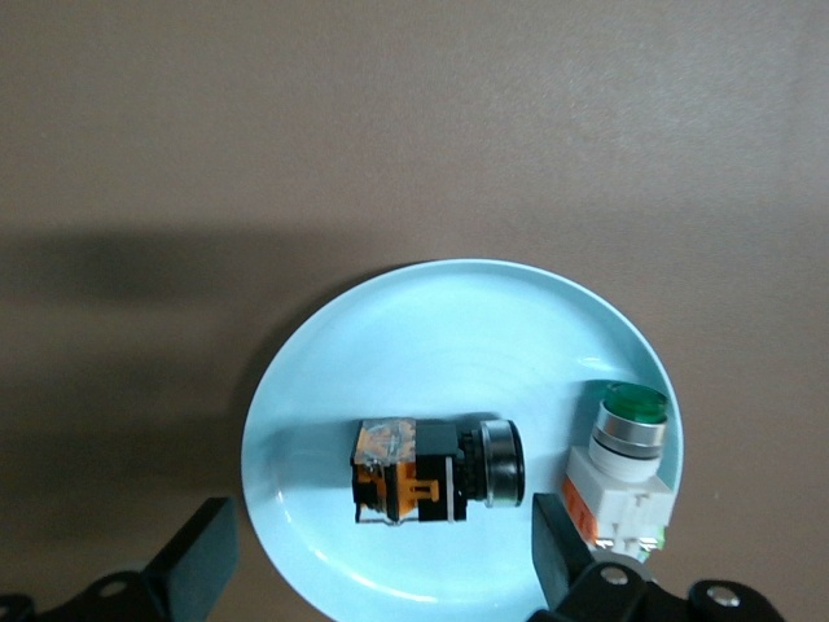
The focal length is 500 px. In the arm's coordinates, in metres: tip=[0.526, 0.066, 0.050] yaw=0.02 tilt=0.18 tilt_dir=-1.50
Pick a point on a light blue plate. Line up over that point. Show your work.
Light blue plate: pixel (439, 325)
Going straight down, the gripper lands at: (390, 459)
Gap right in the image ~ 0.021 m
Gap up in the image ~ 0.045 m
Image right, in the arm's axes = (cos(yaw), sin(yaw)) = (cos(0.02), sin(0.02)) = (1.000, 0.020)
Image up, in the arm's axes = (-sin(yaw), cos(yaw)) = (-0.020, 1.000)
Move = gap right * image right + gap up * image up = 0.021 * (1.000, 0.020) + 0.045 * (-0.020, 1.000) = (0.020, 0.045) m
Target = tip + move = (0.526, 0.066) + (0.020, 0.045) = (0.546, 0.111) m
Length of the move = sqrt(0.020**2 + 0.045**2) = 0.049 m
Lined up already (within 0.02 m)? 0.049 >= 0.02, so no
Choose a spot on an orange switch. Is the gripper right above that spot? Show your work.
Orange switch: pixel (434, 469)
Going straight down, the gripper lands at: (390, 459)
Gap right in the image ~ 0.017 m
Gap up in the image ~ -0.003 m
Image right, in the arm's axes = (cos(yaw), sin(yaw)) = (cos(0.02), sin(0.02)) = (1.000, 0.020)
Image up, in the arm's axes = (-sin(yaw), cos(yaw)) = (-0.020, 1.000)
Move = gap right * image right + gap up * image up = 0.017 * (1.000, 0.020) + (-0.003) * (-0.020, 1.000) = (0.017, -0.003) m
Target = tip + move = (0.526, 0.066) + (0.017, -0.003) = (0.543, 0.063) m
Length of the move = sqrt(0.017**2 + (-0.003)**2) = 0.017 m
Lined up (within 0.02 m)? 0.017 < 0.02, so yes
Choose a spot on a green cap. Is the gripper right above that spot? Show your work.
Green cap: pixel (623, 474)
Going straight down, the gripper lands at: (390, 459)
Gap right in the image ~ 0.092 m
Gap up in the image ~ -0.011 m
Image right, in the arm's axes = (cos(yaw), sin(yaw)) = (cos(0.02), sin(0.02)) = (1.000, 0.020)
Image up, in the arm's axes = (-sin(yaw), cos(yaw)) = (-0.020, 1.000)
Move = gap right * image right + gap up * image up = 0.092 * (1.000, 0.020) + (-0.011) * (-0.020, 1.000) = (0.092, -0.009) m
Target = tip + move = (0.526, 0.066) + (0.092, -0.009) = (0.618, 0.057) m
Length of the move = sqrt(0.092**2 + (-0.009)**2) = 0.092 m
Lined up (within 0.02 m)? 0.092 >= 0.02, so no
